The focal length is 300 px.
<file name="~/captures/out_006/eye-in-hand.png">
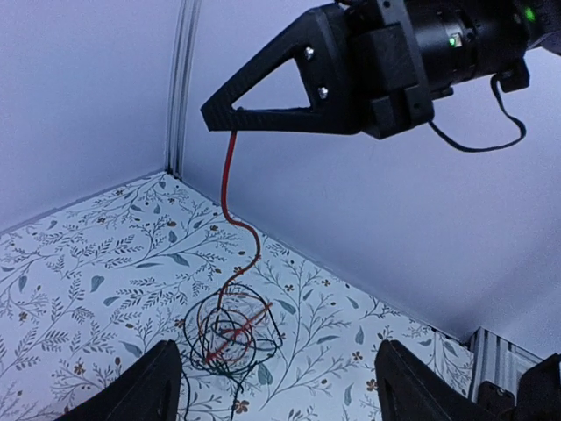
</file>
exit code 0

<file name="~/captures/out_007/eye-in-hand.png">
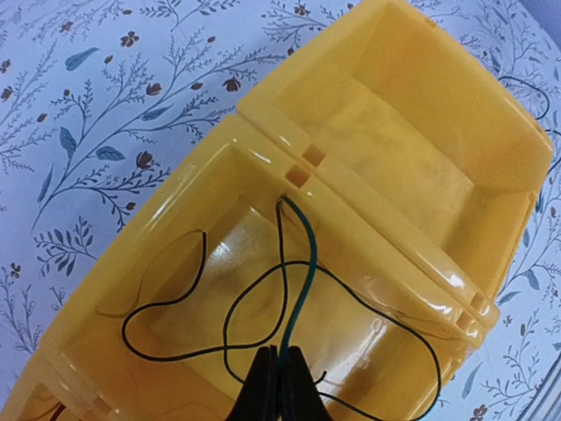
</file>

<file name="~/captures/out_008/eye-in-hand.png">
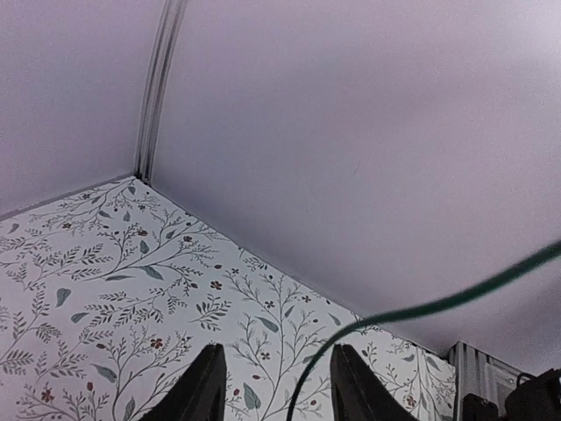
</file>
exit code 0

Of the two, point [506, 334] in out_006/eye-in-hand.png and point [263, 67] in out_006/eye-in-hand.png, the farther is point [506, 334] in out_006/eye-in-hand.png.
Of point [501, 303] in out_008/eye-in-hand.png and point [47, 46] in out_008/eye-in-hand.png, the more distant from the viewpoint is point [501, 303] in out_008/eye-in-hand.png.
